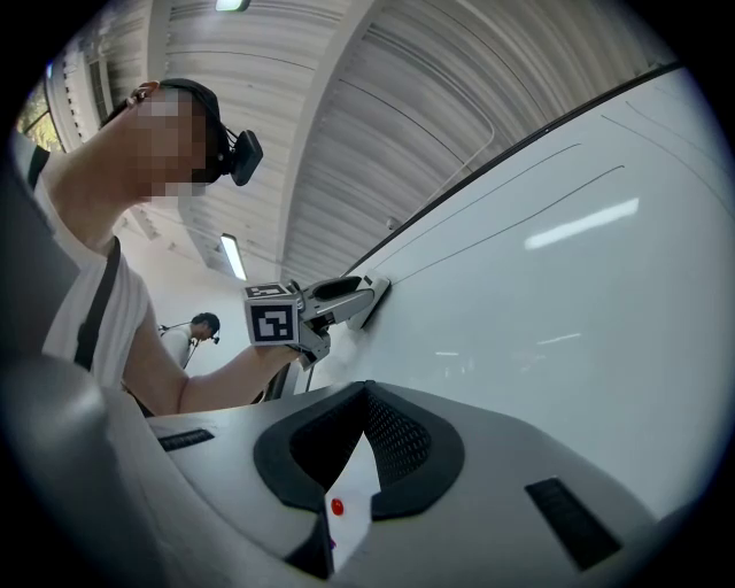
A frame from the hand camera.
(1) Which is nearer to us in this shot, the spot at pixel 215,221 or the spot at pixel 380,211?
Solution: the spot at pixel 380,211
(2) Give me the range from the camera to the spot at pixel 524,286.
Solution: approx. 0.14 m
(3) Give me the depth of the spot at pixel 303,159.
Solution: approx. 1.33 m
(4) depth check: the spot at pixel 332,286 vs the spot at pixel 302,226, which is farther
Solution: the spot at pixel 302,226
(5) Camera-to-spot at pixel 214,186 range?
Solution: approx. 1.66 m
(6) Can you measure the spot at pixel 214,186 to the spot at pixel 332,286?
Solution: approx. 2.70 m
